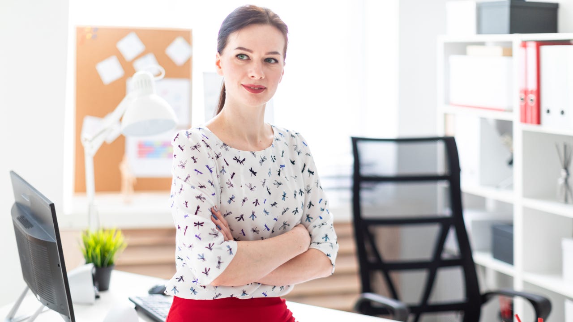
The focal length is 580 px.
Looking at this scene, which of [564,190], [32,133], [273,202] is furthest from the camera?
[32,133]

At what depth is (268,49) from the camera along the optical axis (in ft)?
4.43

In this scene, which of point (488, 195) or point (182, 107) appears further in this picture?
point (182, 107)

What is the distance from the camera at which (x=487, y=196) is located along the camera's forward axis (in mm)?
2740

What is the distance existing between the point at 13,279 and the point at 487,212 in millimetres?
2401

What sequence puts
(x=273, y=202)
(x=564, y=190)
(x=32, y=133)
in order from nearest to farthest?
(x=273, y=202) < (x=564, y=190) < (x=32, y=133)

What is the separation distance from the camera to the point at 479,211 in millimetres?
3000

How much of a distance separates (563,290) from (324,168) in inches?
59.2

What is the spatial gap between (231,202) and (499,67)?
1.75m

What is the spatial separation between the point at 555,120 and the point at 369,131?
1.38 meters

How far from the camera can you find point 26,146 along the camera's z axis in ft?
9.40

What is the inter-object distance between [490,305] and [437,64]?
1326mm

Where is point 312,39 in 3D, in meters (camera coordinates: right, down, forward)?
(0.15, -0.72, 3.44)

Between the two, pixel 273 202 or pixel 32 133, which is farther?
pixel 32 133

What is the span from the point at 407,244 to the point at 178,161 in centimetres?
171

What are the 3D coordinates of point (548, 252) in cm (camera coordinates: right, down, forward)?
(113, 40, 252)

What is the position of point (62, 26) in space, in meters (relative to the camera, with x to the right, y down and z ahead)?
(-1.10, -0.66, 2.86)

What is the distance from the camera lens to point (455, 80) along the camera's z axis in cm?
291

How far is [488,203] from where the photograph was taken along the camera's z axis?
314cm

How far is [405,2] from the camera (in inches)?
128

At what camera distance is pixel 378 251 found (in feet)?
7.37

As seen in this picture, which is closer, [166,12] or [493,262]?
[493,262]

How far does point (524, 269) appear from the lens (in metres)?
2.50
